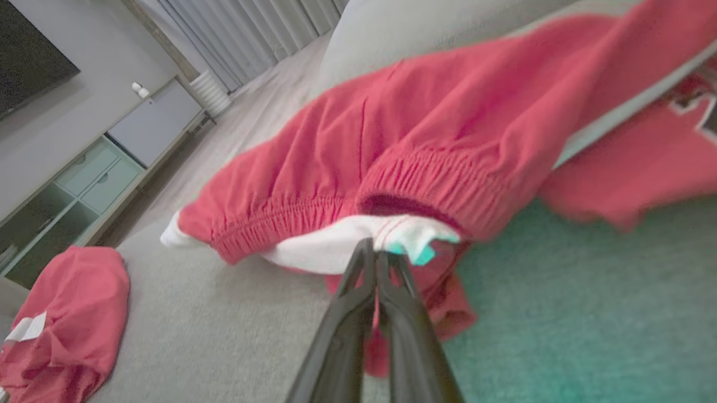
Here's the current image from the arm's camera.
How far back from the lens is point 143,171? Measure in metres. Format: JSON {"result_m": 2.224}
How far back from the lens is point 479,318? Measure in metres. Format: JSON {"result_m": 0.110}
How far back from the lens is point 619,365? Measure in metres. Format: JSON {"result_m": 0.080}
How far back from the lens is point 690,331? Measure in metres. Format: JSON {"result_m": 0.077}
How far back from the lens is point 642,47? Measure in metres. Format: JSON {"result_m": 0.099}
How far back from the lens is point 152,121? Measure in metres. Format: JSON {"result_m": 2.426}
